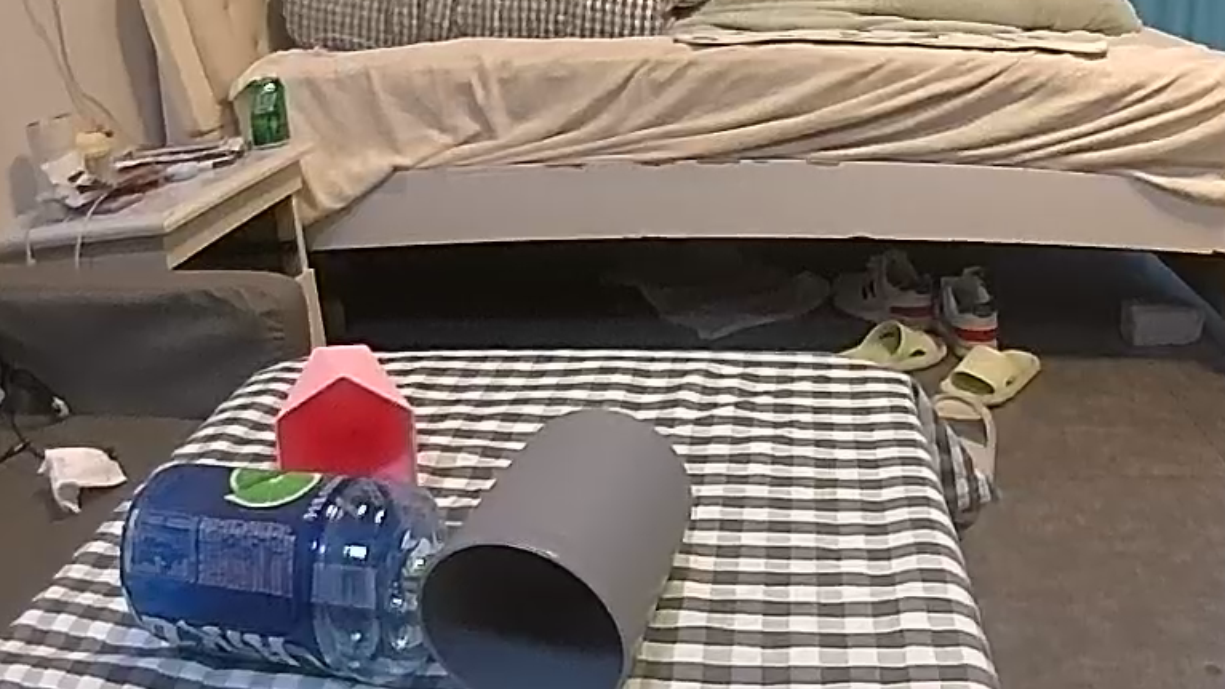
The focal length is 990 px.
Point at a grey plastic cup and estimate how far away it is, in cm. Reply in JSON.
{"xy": [538, 605], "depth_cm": 34.3}
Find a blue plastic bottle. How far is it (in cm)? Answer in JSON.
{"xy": [261, 569], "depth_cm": 29.6}
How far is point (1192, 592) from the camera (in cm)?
119.3
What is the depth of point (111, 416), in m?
0.970
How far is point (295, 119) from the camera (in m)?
1.592
